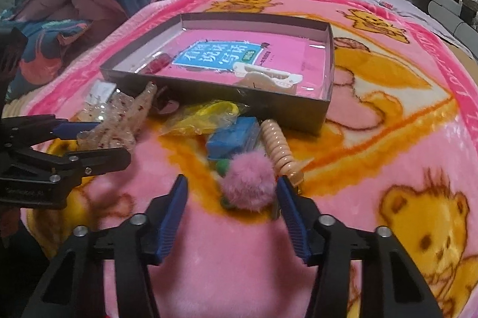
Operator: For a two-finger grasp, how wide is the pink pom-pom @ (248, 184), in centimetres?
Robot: 3.5 centimetres
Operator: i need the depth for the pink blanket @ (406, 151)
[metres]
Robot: 0.152 metres
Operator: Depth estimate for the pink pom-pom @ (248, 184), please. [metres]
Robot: 0.120 metres
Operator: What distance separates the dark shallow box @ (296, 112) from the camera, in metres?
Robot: 0.170 metres
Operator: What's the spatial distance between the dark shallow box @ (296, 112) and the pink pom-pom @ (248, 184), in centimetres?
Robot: 8.3 centimetres
